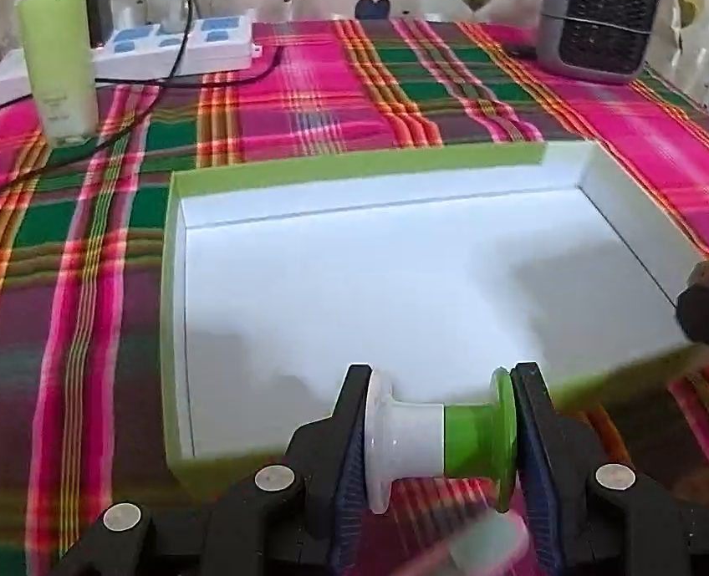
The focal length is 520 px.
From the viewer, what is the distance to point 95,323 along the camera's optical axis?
0.21 m

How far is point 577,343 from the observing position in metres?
0.22

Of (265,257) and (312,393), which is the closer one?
(312,393)

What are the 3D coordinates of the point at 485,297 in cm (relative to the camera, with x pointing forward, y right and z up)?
(23.3, 6.0, -0.5)

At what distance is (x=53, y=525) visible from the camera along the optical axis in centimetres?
15.1

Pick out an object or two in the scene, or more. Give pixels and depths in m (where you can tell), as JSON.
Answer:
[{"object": "shallow white box", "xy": [175, 316]}, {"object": "green-and-white spool", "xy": [443, 441], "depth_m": 0.101}, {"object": "plaid tablecloth", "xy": [25, 282], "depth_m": 0.227}]

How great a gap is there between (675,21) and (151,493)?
0.74 m

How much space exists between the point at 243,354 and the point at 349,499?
0.443ft

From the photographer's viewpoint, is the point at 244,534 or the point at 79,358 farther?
the point at 79,358

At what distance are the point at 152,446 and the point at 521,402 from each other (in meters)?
0.14

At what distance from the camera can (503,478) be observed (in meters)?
0.10

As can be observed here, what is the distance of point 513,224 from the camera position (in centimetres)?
27.0

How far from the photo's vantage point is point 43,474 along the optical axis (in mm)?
164

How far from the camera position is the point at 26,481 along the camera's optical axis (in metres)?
0.16

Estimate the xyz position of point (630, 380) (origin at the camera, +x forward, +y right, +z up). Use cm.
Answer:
(17.7, 10.5, -3.8)

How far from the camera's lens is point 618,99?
0.41 m

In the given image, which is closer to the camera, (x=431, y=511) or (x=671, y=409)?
(x=431, y=511)

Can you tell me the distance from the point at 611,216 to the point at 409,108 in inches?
6.52
